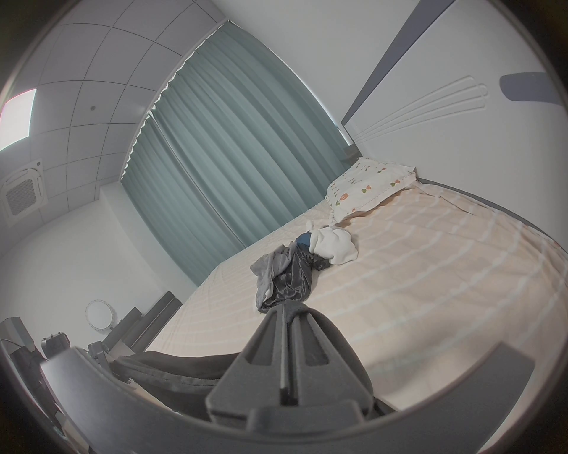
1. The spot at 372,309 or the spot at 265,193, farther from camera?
the spot at 265,193
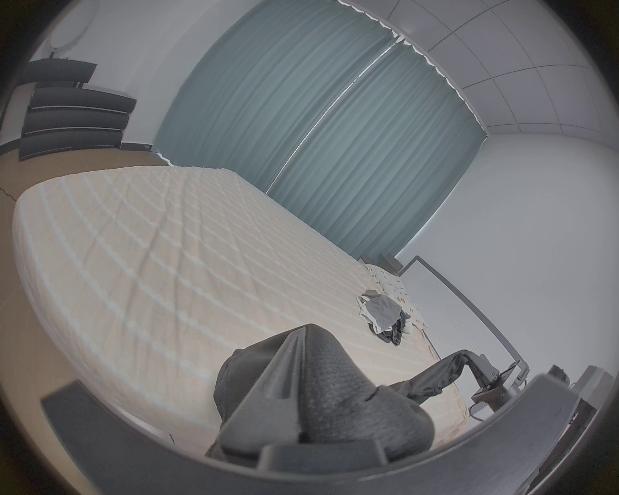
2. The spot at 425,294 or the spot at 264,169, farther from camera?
the spot at 264,169
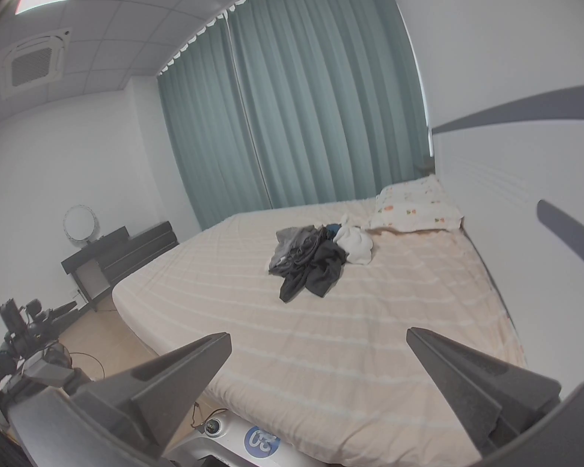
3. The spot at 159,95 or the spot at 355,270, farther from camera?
the spot at 159,95
